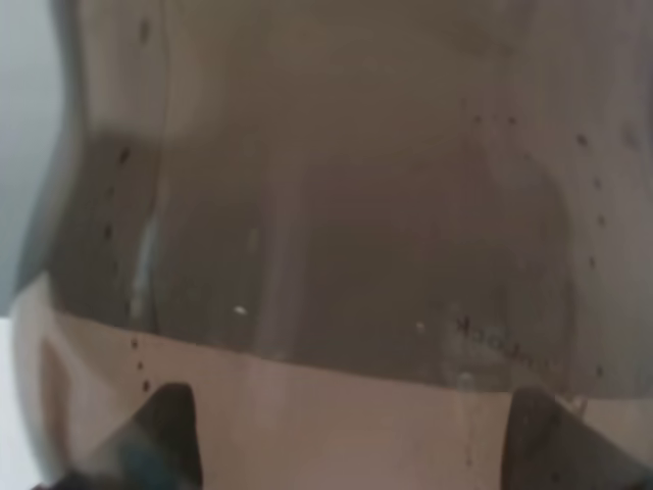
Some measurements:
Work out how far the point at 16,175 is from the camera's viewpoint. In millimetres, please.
Somewhere near 386 mm.
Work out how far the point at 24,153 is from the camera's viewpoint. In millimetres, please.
Somewhere near 386 mm.
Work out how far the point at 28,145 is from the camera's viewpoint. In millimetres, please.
Somewhere near 385 mm.
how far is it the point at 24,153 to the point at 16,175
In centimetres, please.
It's about 1.4 cm.
